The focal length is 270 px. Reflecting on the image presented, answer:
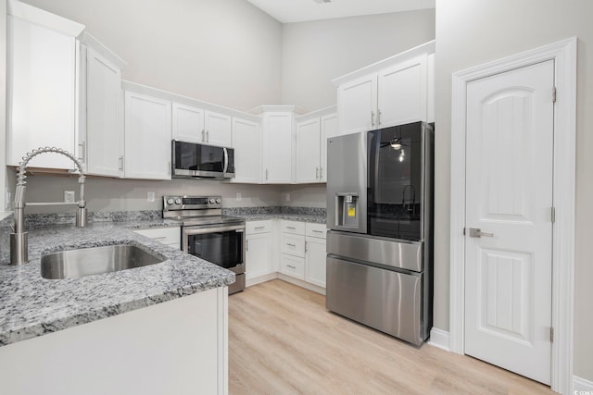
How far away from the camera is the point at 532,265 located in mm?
1797

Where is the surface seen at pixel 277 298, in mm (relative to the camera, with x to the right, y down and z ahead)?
(-222, 1181, 3170)

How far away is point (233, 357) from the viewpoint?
204cm

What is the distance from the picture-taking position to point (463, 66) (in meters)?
2.08

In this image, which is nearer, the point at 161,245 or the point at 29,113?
the point at 161,245

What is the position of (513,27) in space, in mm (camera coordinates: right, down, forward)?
(1491, -1170, 1859)

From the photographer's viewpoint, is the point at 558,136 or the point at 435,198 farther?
the point at 435,198

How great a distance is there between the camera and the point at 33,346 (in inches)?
24.5

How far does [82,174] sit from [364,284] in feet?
7.45

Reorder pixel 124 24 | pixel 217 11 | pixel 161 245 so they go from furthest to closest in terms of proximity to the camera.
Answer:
pixel 217 11 > pixel 124 24 > pixel 161 245

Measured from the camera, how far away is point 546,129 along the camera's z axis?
5.69ft

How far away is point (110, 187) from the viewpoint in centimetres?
295

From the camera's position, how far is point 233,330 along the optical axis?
242cm

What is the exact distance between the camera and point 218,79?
3873 millimetres

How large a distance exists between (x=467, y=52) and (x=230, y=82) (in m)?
3.06

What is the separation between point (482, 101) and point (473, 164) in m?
0.46

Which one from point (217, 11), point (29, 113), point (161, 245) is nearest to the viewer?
point (161, 245)

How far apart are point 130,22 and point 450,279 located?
4151 millimetres

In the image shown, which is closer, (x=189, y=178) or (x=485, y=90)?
(x=485, y=90)

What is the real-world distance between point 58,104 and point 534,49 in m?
3.29

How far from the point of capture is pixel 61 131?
77.9 inches

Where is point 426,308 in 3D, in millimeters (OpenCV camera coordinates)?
(1075, 918, 2238)

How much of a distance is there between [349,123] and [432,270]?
1679mm
